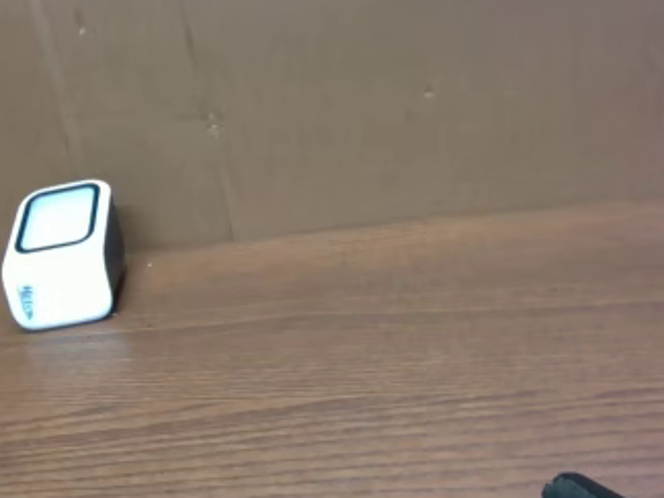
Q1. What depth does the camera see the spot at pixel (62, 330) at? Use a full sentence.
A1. From where the picture was taken, the spot at pixel (62, 330) is about 53.2 centimetres away.

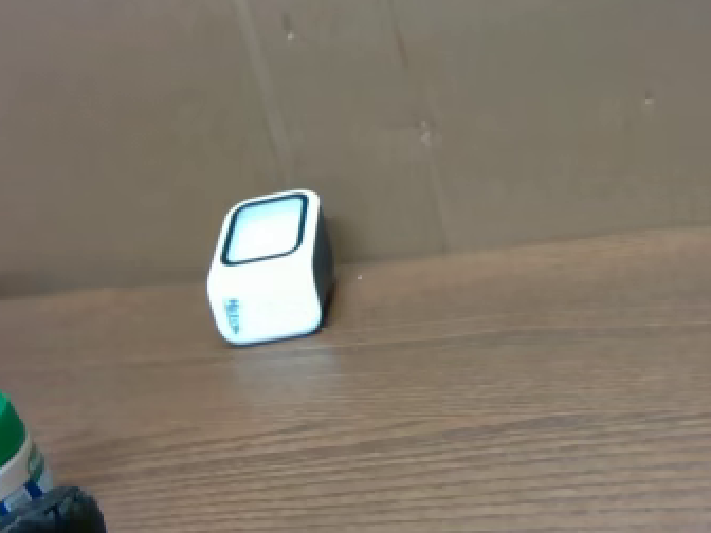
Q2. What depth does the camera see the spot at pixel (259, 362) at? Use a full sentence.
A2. From where the picture was taken, the spot at pixel (259, 362) is about 55.3 centimetres away.

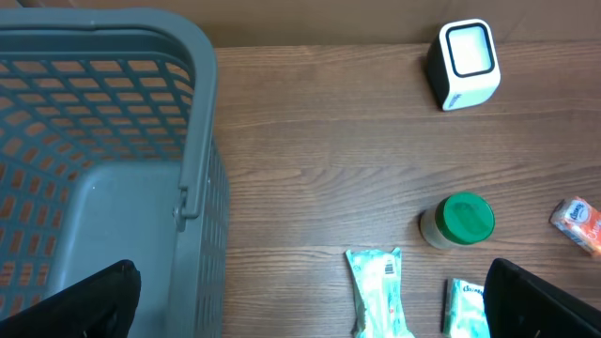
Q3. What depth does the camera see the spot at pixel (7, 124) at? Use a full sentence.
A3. From where the picture was taken, the spot at pixel (7, 124) is about 33.4 centimetres away.

